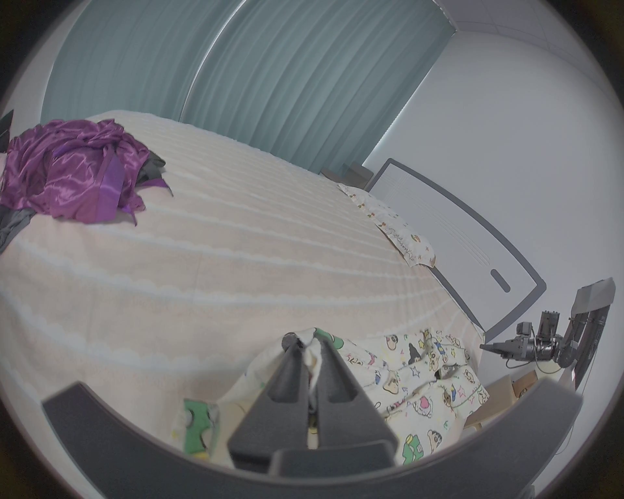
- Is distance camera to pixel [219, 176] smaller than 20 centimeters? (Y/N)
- N
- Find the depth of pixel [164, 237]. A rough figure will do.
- ~19 centimeters
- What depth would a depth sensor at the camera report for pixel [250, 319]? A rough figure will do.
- ~18 centimeters
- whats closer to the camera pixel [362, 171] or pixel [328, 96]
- Pixel [328, 96]
